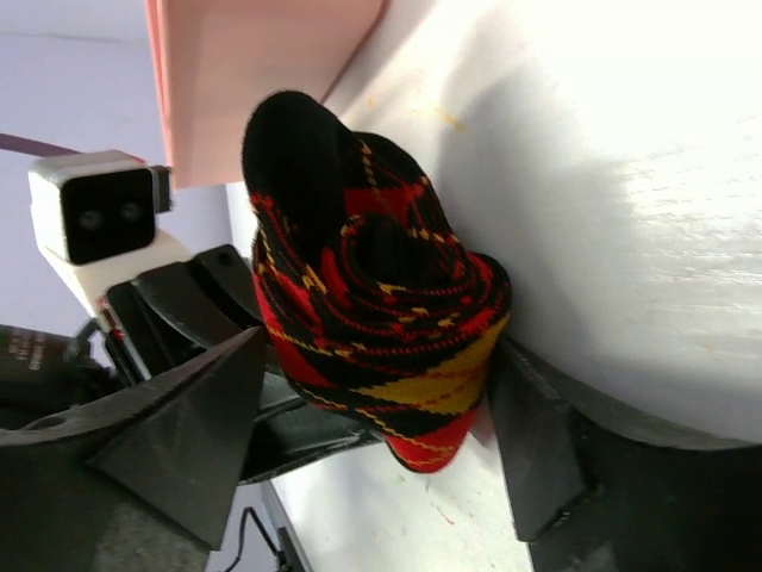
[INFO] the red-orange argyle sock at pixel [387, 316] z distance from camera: 11.6 cm.
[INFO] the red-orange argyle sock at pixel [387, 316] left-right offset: 0.5 cm to the right.
